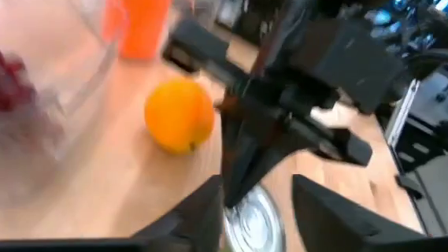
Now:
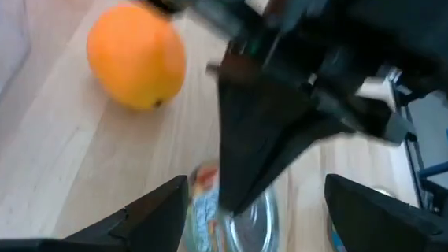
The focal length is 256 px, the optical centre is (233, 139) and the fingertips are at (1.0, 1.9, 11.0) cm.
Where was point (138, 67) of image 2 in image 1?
[180, 118]
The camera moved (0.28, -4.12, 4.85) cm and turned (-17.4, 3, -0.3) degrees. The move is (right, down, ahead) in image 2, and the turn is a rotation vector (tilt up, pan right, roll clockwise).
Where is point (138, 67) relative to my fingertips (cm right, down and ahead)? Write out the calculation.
Match in image 1: (180, 118)
Lens distortion: small
With the camera's turn undone = (180, 118) rotated by (17.4, -3, 0.3) degrees = (161, 34)
Parallax in y = 34 - 67 = -33 px
Pixels from centre = 34 - 139 = -105 px
Depth = (focal length · move down - pixels from centre · move ahead) / parallax = (256 · (-4.12) - (-105) · 4.85) / (-33) = (-1054.72 - (-509.25)) / (-33) = -545.47 / (-33) = 16.5 cm
Right of the camera = (x - centre x) · depth / focal length = (138 - 233) · 16.5 / 256 = -6.1 cm
Down from the camera = (y - centre y) · depth / focal length = (67 - 139) · 16.5 / 256 = -4.6 cm
Offset = (right, down, depth) - fingertips = (-6.1, -4.6, 16.5) - (1.0, 1.9, 11.0) = (-7.1, -6.5, 5.5) cm
If I closed now, would that point be between the fingertips? no
